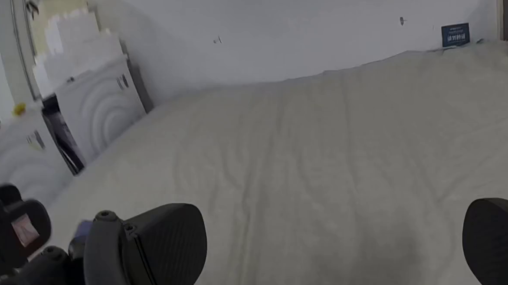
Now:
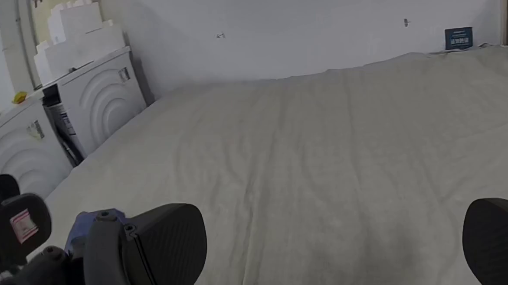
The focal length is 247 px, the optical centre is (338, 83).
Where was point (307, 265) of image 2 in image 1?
[304, 267]
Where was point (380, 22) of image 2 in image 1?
[376, 21]
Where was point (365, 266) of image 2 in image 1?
[362, 267]
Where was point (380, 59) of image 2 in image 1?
[377, 58]
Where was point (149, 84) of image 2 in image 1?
[148, 91]
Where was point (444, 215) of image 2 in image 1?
[441, 215]
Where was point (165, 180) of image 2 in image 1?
[164, 186]
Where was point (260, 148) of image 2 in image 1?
[257, 152]
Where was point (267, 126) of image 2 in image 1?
[265, 130]
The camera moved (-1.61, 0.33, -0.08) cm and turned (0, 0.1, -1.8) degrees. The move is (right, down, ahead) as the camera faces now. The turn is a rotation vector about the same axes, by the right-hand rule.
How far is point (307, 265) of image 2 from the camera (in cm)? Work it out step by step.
Match in image 1: (304, 267)
Lens distortion: too large to triangulate
Depth ≈ 32.6 cm
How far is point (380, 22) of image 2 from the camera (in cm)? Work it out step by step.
Match in image 1: (376, 21)
Lens distortion: small
Corrected for the turn = (376, 21) rotated by (0, -0.1, 1.8) degrees = (377, 22)
Shift in x = 377 − 380 = -3 px, too small to triangulate
Depth ≈ 123.5 cm
